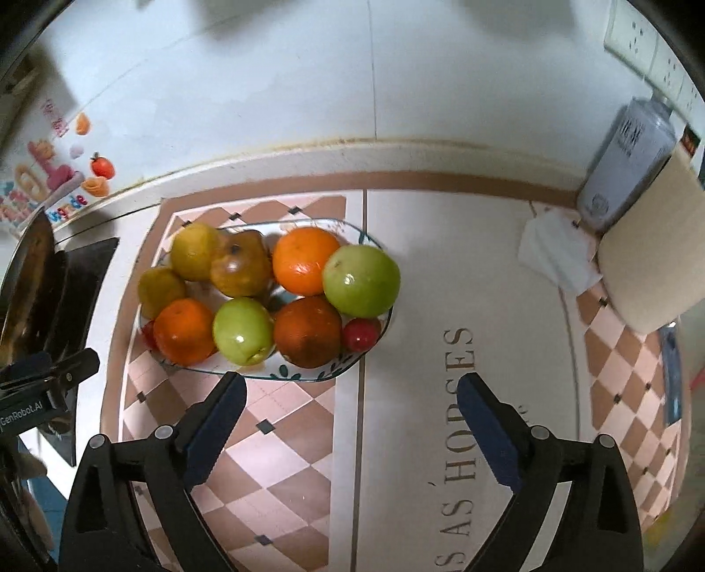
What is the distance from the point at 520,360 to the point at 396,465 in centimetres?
15.1

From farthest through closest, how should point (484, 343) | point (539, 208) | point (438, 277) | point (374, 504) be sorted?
1. point (539, 208)
2. point (438, 277)
3. point (484, 343)
4. point (374, 504)

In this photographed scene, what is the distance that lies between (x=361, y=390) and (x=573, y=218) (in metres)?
0.37

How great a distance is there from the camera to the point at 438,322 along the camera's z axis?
244 mm

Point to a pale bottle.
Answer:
(626,163)

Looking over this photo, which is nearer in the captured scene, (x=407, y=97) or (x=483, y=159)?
(x=407, y=97)

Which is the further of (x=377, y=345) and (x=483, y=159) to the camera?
(x=483, y=159)

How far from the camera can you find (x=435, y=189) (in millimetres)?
312

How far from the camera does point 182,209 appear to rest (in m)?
0.34

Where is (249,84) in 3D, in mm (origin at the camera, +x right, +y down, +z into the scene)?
(-112, -238, 216)

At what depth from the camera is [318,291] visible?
222 mm

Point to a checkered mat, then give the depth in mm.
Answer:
[282,445], 210 mm

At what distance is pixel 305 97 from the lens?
0.24 meters

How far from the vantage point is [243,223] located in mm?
314

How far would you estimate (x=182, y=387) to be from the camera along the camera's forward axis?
23.6 centimetres

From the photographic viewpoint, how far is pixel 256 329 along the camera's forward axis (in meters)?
0.20

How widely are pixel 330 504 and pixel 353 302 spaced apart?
176mm

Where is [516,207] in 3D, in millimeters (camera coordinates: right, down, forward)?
(217, -119, 293)

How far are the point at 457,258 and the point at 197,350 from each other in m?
0.27
